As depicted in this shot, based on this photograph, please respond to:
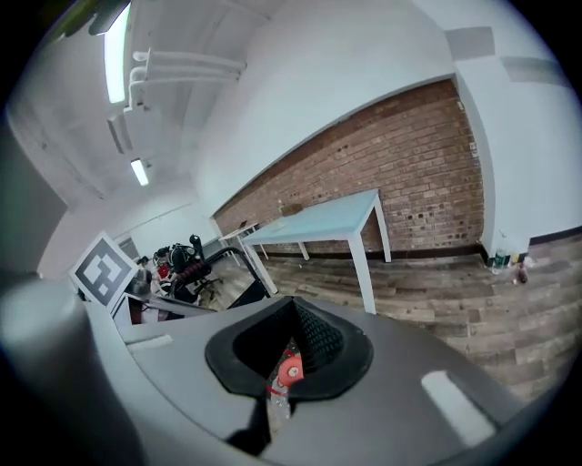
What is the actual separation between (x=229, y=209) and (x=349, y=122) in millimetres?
2985

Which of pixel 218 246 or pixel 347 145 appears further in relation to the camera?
pixel 218 246

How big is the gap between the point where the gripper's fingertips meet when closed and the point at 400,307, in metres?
1.11

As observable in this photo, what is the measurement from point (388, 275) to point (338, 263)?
2.015ft

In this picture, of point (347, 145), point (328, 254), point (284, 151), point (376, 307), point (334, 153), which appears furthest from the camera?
point (328, 254)

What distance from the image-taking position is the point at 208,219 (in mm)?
4179

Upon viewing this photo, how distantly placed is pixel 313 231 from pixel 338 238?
0.470ft

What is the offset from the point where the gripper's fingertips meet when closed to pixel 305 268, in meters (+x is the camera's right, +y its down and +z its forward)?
(0.170, 0.461, 1.687)

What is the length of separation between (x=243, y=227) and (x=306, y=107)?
218.1 centimetres

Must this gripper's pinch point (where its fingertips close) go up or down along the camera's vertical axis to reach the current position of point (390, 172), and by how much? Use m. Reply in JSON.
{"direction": "up", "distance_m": 0.538}

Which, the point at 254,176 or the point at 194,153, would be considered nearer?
the point at 254,176

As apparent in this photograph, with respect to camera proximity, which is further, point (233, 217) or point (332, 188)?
point (233, 217)

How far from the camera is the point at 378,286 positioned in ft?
3.34

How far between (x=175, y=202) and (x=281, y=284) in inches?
169.40

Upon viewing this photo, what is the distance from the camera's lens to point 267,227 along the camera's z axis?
146.5 centimetres

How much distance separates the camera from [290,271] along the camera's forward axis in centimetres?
187.9

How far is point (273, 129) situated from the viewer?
1.30 m

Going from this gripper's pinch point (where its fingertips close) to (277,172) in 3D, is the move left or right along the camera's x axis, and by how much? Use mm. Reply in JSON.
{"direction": "left", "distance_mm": 193}

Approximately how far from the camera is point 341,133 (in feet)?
3.42

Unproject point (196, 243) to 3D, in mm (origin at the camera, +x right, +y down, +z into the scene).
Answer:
(-1803, 239, 2251)

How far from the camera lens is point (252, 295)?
0.83m

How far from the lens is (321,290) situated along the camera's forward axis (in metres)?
1.29

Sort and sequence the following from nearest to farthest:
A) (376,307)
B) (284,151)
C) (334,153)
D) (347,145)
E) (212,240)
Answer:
(376,307) < (347,145) < (334,153) < (284,151) < (212,240)

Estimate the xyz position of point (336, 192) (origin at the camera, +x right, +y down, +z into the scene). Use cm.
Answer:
(44.5, -39.6, 135.0)

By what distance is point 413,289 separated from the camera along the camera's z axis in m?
0.80

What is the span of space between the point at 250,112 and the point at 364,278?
2069 millimetres

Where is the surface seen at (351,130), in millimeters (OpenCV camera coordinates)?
(508, -871, 979)
